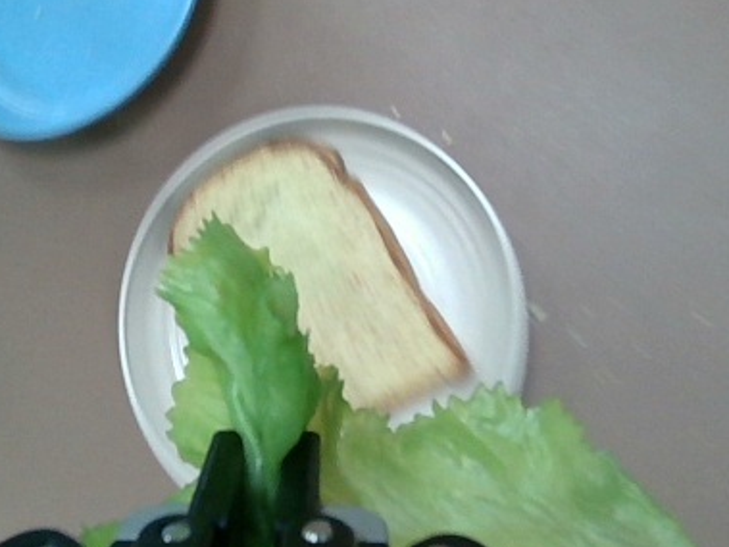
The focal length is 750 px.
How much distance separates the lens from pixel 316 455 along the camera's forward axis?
151 millimetres

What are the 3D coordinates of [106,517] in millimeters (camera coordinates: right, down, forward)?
(-135, 127, 392)

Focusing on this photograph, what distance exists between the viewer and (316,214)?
1.147 feet

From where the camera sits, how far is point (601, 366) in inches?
13.30

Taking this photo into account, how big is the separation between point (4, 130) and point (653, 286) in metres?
0.35

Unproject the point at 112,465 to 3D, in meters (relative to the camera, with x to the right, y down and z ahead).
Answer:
(-0.133, 0.101, 0.394)

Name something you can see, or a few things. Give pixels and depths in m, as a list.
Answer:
- ruffled green lettuce leaf (256,361): 0.166 m

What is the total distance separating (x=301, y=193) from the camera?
35.2cm

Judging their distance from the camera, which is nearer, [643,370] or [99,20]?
[643,370]

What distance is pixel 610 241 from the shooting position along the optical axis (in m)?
0.34

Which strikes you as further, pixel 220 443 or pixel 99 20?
pixel 99 20

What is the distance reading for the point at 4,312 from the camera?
0.42m

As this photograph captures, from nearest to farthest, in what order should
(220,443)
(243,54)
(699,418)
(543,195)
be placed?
(220,443) < (699,418) < (543,195) < (243,54)

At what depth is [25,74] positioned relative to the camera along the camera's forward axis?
42.0cm

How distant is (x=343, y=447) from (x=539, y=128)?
224 mm

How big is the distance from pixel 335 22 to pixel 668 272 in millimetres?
204

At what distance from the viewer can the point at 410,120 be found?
14.50 inches

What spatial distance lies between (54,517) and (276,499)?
12.05 inches
